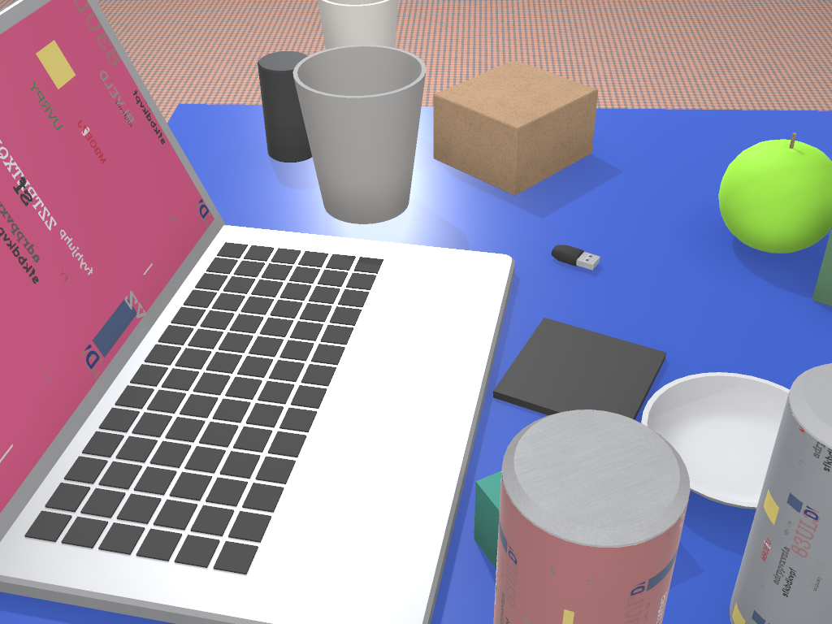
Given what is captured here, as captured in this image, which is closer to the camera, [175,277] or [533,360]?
[533,360]

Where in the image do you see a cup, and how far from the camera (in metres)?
(362,127), 0.658 metres

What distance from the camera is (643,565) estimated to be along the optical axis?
0.334 metres

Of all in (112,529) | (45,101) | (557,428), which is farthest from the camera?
(45,101)

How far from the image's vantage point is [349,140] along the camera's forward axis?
66.5 centimetres

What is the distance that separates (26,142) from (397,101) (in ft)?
0.777

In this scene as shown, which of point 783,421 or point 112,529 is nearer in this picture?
point 783,421

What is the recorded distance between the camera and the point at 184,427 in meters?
0.526

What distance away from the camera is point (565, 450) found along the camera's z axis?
1.162 ft

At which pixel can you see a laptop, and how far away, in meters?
(212, 371), 0.564 meters

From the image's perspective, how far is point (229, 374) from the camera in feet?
1.845

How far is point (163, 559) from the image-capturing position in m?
0.455

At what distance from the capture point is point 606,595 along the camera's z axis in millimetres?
340

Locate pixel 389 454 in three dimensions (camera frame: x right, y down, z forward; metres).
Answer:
(-0.014, 0.074, 0.509)

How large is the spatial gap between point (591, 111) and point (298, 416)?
376 mm

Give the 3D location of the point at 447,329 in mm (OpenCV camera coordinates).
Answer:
(19, 10, 593)

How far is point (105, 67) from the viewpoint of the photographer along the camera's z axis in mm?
608

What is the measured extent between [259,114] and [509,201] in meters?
0.258

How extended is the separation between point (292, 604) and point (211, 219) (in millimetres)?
323
